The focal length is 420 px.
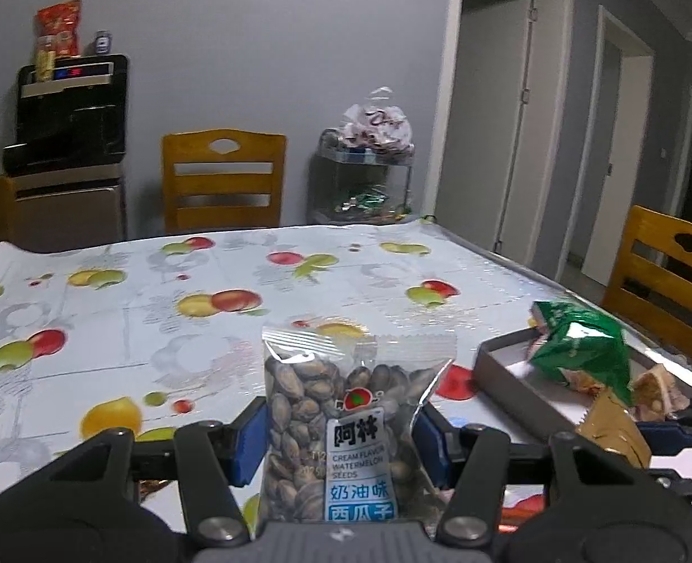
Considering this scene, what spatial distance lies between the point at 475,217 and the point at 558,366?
8.485 ft

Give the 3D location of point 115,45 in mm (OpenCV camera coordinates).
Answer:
(-791, -837, 1108)

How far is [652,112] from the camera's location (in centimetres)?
256.7

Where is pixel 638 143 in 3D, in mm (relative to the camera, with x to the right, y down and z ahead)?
(2408, -1175, 2662)

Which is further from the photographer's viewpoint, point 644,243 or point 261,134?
point 261,134

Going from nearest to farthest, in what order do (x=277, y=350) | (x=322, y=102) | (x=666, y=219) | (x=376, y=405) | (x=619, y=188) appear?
1. (x=376, y=405)
2. (x=277, y=350)
3. (x=666, y=219)
4. (x=322, y=102)
5. (x=619, y=188)

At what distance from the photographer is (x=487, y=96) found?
8.160 feet

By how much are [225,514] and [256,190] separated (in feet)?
4.650

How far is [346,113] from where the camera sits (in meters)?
1.503

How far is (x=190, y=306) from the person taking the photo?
18.17 inches

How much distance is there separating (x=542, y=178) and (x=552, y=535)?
103.54 inches

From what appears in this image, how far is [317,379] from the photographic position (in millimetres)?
147

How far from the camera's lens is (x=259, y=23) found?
1304 millimetres

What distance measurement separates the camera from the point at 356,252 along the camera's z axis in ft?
2.266

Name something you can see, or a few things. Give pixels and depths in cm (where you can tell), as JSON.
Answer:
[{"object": "green snack bag", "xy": [584, 348], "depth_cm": 34.0}, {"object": "shallow grey tray", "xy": [517, 381], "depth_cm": 32.3}, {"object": "bench stand wooden chairs", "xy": [224, 180], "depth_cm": 134.6}, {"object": "black machine", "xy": [70, 113], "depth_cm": 104.2}, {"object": "wire rack", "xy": [361, 180]}, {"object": "red bag", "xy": [59, 29], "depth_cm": 96.1}]

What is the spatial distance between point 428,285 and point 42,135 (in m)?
1.290

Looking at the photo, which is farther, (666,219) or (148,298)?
(666,219)

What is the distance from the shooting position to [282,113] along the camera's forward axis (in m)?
1.489
